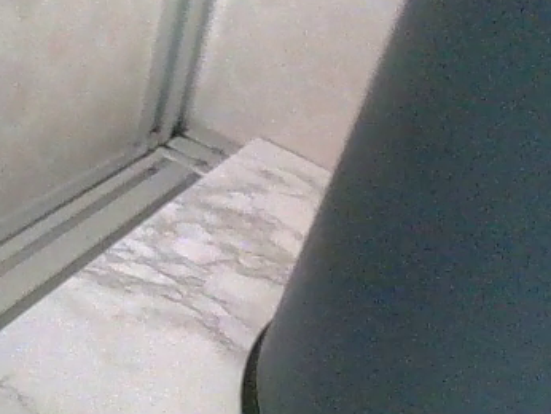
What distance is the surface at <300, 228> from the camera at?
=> around 462mm
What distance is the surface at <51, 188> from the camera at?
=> around 453mm
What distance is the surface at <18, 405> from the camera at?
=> around 278mm
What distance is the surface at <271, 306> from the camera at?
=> around 382mm
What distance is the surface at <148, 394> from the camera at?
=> around 304mm
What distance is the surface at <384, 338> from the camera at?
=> around 213mm
